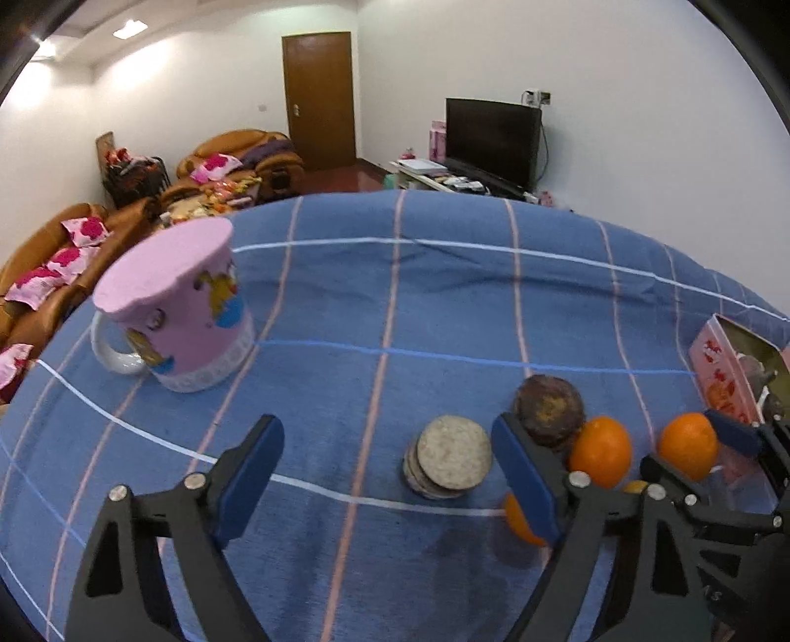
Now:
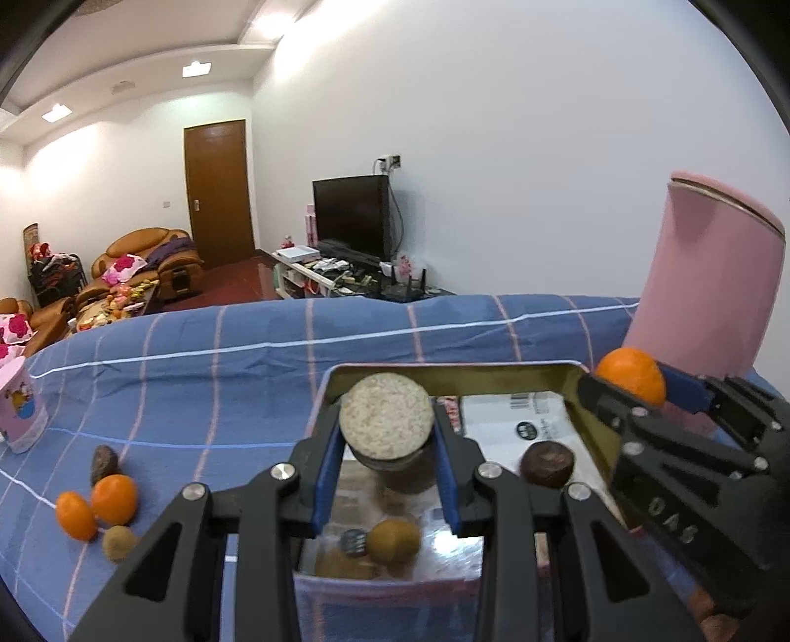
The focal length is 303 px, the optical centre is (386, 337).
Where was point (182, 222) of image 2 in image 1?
[280, 126]
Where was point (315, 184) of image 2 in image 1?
[449, 101]
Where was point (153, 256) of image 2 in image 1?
[249, 156]
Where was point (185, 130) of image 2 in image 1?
[283, 38]
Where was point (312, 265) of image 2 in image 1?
[442, 181]
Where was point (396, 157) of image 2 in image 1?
[546, 94]
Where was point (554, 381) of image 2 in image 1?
[766, 356]
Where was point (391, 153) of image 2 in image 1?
[539, 89]
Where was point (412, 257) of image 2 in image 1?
[553, 194]
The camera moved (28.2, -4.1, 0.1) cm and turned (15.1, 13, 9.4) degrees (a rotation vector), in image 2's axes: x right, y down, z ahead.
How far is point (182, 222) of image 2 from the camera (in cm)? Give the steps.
Same point in image 1: (280, 126)
Lens distortion: too large to triangulate
Estimated depth ≈ 314.8 cm
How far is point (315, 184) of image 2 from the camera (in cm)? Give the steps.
Same point in image 1: (449, 101)
Lens distortion: too large to triangulate
Estimated depth ≈ 180.1 cm
